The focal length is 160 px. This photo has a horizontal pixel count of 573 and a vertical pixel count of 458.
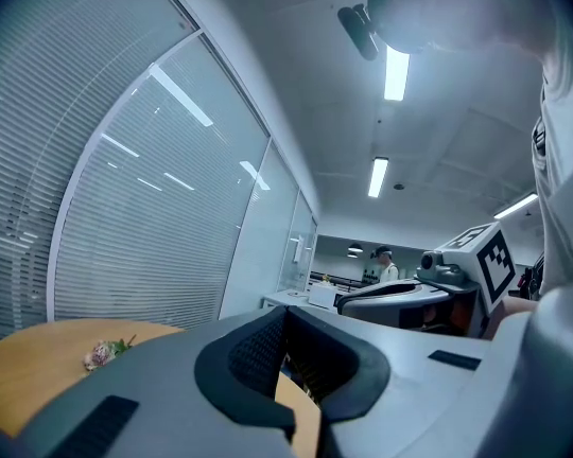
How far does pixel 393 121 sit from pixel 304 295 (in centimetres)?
333.5

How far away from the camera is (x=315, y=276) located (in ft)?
15.704

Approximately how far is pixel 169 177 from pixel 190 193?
16.9 cm

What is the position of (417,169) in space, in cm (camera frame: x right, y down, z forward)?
(300.0, -137.7, 294.1)

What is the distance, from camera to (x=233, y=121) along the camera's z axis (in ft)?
3.614

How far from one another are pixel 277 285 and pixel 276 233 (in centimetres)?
80.1

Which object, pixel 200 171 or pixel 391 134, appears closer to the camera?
pixel 200 171

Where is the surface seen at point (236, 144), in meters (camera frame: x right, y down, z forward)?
(-0.409, -0.692, 1.183)

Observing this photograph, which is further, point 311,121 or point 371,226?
point 371,226

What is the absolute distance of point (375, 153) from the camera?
2913 millimetres

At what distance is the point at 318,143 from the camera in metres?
2.931

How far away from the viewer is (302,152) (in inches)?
103.68

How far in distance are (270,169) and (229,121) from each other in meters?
0.732

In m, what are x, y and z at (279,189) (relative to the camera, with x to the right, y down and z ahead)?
(-0.088, -0.515, 2.021)

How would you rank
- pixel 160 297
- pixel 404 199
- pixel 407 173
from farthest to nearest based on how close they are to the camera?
pixel 404 199 → pixel 407 173 → pixel 160 297

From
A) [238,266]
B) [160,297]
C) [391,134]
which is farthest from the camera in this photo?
[391,134]

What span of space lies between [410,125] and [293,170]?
224.7 cm

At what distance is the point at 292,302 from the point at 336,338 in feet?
6.747

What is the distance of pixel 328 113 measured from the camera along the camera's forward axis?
2273 mm

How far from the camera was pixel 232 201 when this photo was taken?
1.257 metres

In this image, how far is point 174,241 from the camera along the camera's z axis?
0.821 m

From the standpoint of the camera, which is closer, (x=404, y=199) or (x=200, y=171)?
(x=200, y=171)

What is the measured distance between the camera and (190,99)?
72.2 cm
